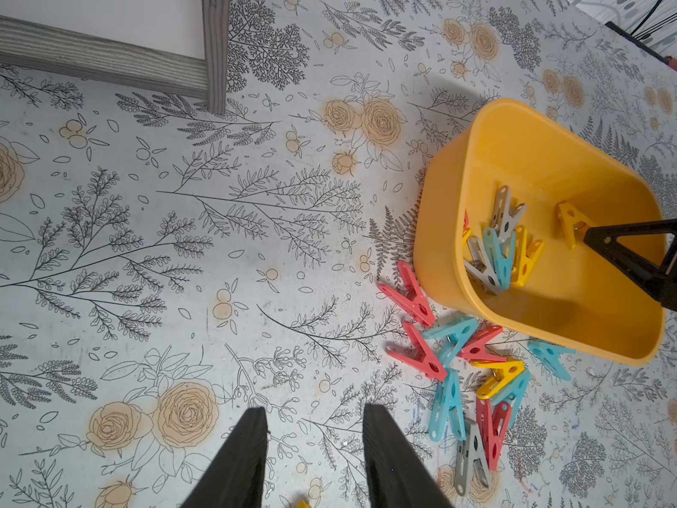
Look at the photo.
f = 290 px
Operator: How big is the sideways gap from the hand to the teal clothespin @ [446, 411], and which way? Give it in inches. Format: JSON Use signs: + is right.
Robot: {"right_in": 4.4}
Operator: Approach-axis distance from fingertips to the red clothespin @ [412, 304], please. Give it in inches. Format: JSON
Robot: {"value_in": 5.0}
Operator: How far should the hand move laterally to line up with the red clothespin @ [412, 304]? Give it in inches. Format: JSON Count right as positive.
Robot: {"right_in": 3.3}
